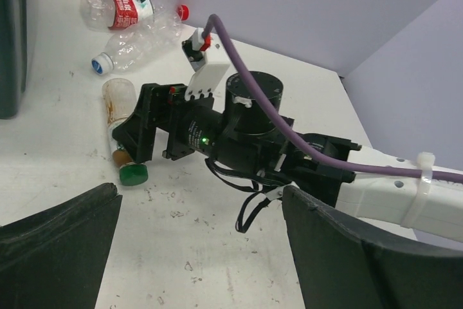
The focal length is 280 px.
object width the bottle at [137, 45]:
8.3 cm.
